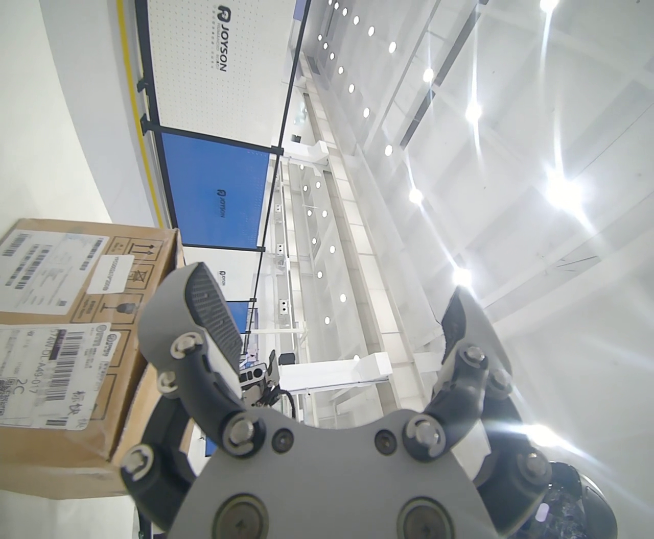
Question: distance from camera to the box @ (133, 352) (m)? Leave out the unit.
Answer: 0.18

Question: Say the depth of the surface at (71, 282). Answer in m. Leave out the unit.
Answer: 0.20

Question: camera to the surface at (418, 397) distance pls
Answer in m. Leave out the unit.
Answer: 5.34

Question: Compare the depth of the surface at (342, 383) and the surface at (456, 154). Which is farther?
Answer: surface at (342, 383)

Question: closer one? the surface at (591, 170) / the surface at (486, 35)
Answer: surface at (591, 170)

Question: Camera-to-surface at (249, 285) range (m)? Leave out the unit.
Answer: 4.03

